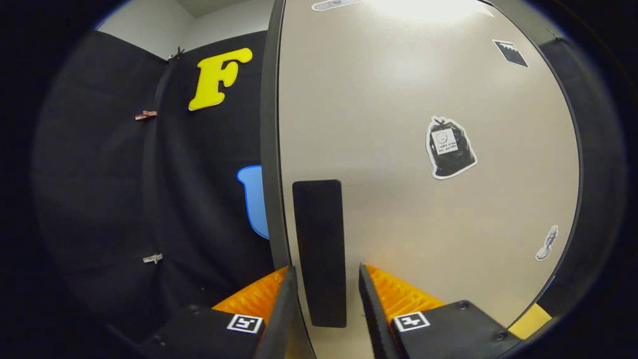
Prompt: Relative to the camera, is the cabinet door located at (425, 103) nearer than the point at (169, 102)?
1) No 2) Yes
Response: 2) Yes

Prompt: Relative to the camera, is the point at (264, 34) nearer than the point at (306, 88)?
1) No 2) Yes
Response: 1) No

Prompt: Relative to the camera, is the point at (454, 270) nearer than the point at (304, 304)?
1) Yes 2) No
Response: 1) Yes

Prompt: the camera and the point at (345, 54) more than 0.085 m apart?
1) No 2) Yes
Response: 2) Yes

